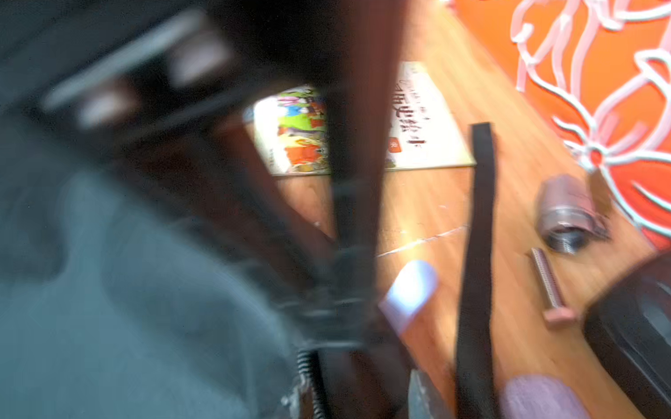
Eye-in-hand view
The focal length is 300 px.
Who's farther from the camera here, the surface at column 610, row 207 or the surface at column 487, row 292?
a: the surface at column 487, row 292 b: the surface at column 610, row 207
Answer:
b
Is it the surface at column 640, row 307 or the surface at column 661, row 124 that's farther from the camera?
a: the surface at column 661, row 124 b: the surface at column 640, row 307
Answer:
a
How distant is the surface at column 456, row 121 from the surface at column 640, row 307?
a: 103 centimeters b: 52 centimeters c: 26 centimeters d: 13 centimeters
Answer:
c
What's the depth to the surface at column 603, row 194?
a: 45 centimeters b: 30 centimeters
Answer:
b
